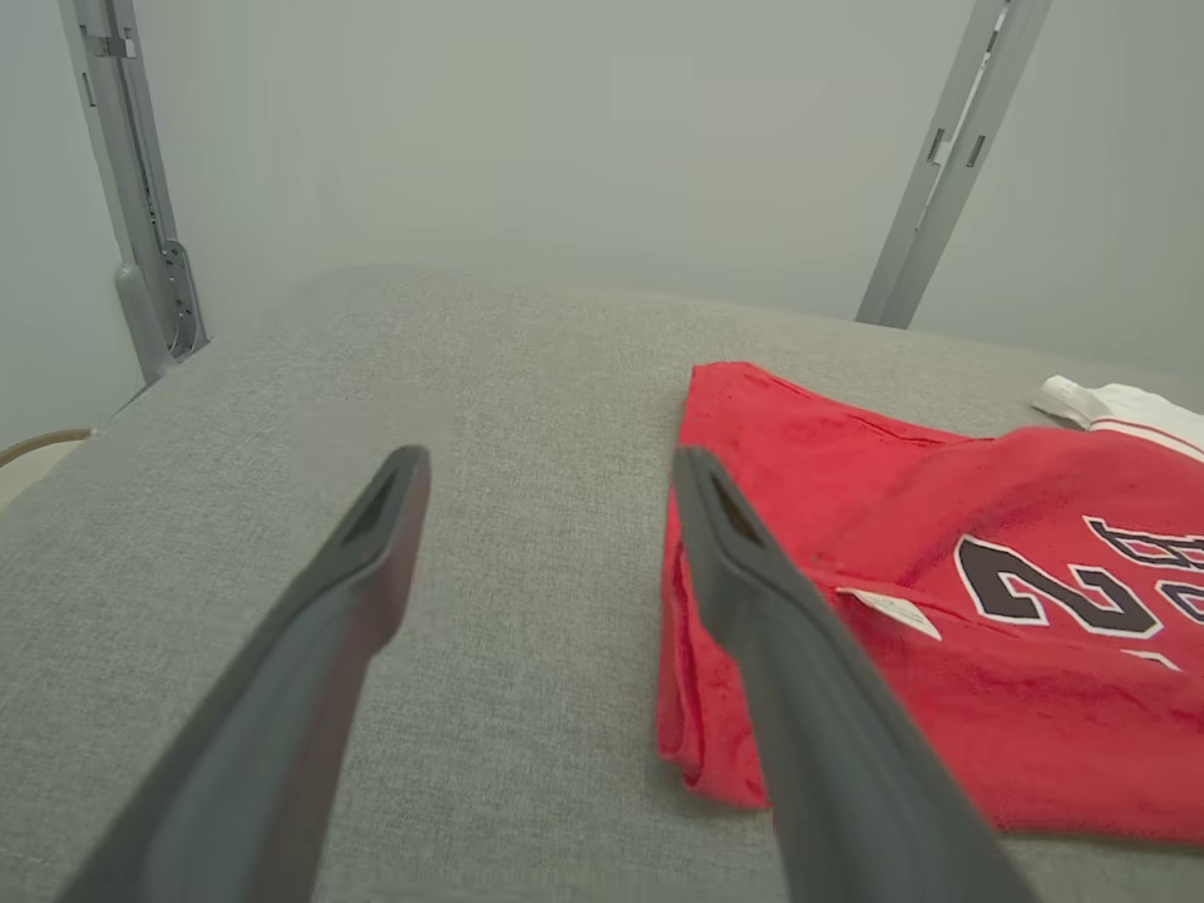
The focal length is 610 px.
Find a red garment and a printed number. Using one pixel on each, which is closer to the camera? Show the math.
Red garment: at (1098, 723), depth ≈ 20.7 cm
Printed number: at (1008, 585), depth ≈ 25.7 cm
Depths: 20.7 < 25.7
Closer: red garment
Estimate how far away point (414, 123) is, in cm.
75.5
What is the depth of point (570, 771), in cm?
19.8
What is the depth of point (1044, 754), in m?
0.198
